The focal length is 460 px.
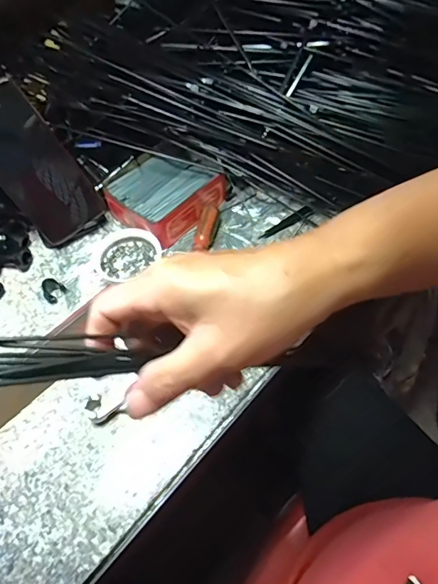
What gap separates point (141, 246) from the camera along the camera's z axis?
53.2 centimetres

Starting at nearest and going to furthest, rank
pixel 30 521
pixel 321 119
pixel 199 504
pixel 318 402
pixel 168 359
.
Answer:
pixel 168 359
pixel 30 521
pixel 321 119
pixel 318 402
pixel 199 504

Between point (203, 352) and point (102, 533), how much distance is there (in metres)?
0.25

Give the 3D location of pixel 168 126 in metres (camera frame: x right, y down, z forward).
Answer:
(-0.060, -0.199, 0.550)

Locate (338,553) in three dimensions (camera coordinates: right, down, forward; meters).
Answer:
(0.097, 0.214, 0.375)

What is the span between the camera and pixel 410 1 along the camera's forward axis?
53.7 centimetres

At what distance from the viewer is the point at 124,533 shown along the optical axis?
374 millimetres

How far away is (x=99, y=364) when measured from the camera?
235 mm

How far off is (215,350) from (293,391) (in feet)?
1.53

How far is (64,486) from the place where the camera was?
0.40m

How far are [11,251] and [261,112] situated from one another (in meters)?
0.33

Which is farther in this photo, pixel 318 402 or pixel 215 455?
pixel 215 455

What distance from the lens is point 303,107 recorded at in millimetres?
532

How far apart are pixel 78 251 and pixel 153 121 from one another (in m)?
0.18

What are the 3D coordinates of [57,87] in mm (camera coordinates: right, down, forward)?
(-203, -257, 577)

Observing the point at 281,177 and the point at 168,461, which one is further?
the point at 281,177

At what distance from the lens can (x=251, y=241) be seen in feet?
1.79

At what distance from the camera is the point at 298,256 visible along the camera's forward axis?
21.1cm

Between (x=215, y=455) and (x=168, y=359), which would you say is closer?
(x=168, y=359)

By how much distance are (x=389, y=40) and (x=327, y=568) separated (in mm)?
551

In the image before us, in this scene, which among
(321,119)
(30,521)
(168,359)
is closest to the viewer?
(168,359)

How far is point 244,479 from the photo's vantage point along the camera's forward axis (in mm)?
953

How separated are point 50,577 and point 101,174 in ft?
1.42
